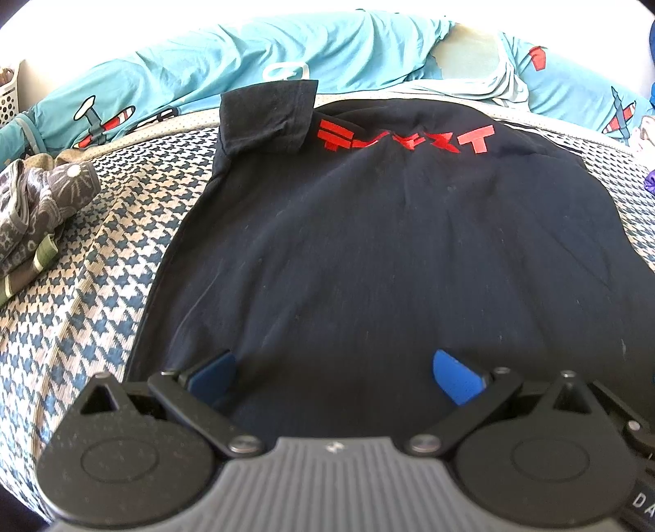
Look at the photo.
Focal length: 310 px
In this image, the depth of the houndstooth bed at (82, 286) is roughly 17.6 cm.
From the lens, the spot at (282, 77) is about 38.6 cm away.
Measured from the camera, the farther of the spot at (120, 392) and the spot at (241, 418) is the spot at (241, 418).
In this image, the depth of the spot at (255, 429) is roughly 12.0 cm.
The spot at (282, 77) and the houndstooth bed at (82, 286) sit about 39.7 cm from each other.
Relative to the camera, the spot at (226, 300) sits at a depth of 17.1 cm.
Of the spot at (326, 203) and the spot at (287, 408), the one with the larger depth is the spot at (326, 203).
